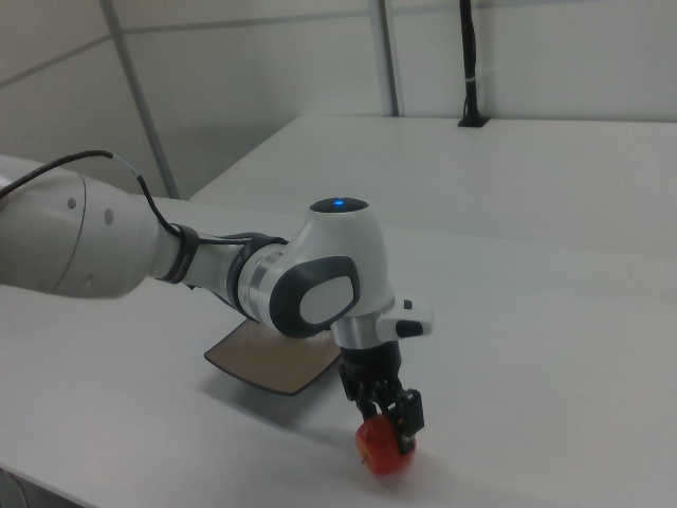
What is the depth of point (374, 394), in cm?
82.3
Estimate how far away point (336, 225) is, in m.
0.71
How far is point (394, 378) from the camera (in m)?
0.81
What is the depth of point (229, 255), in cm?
75.7
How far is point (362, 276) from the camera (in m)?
0.74
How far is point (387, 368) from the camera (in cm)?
80.0
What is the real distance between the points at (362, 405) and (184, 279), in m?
0.31
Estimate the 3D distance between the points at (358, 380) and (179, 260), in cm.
26.9
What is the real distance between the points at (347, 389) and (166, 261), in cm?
33.5
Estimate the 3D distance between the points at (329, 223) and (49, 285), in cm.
29.6
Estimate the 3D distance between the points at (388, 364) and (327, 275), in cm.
17.4
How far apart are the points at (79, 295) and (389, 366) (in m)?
0.39
